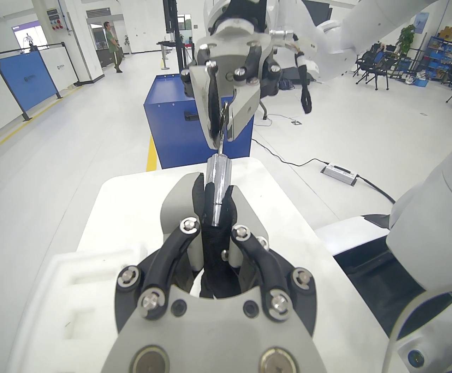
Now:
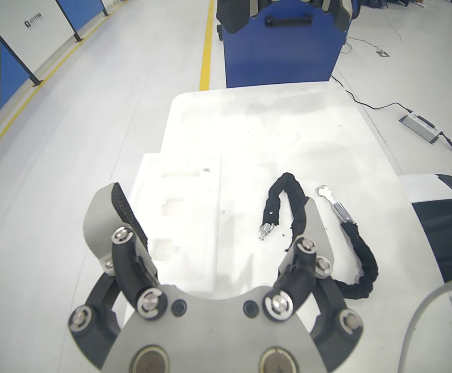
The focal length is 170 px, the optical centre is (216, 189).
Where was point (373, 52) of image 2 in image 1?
[289, 123]
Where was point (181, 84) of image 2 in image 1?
[129, 159]
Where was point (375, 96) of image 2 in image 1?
[297, 155]
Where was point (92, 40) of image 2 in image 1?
[41, 120]
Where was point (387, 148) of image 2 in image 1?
[318, 197]
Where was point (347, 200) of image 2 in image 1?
hidden
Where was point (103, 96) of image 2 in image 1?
[44, 174]
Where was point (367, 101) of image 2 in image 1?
[292, 161]
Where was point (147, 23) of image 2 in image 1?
[99, 106]
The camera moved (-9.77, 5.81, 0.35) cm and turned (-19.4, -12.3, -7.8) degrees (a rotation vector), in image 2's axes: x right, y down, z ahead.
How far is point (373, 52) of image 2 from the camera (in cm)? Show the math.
Same point in image 1: (289, 123)
Lens distortion: too large to triangulate
Depth by eye: about 169.1 cm
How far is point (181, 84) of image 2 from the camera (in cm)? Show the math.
Same point in image 1: (129, 159)
Lens distortion: small
Without the rotation = (129, 159) rotated by (19.4, 12.3, 7.8) degrees = (172, 88)
Parallax in x = 172 - 181 = -9 px, too small to triangulate
Depth by eye: about 170.9 cm
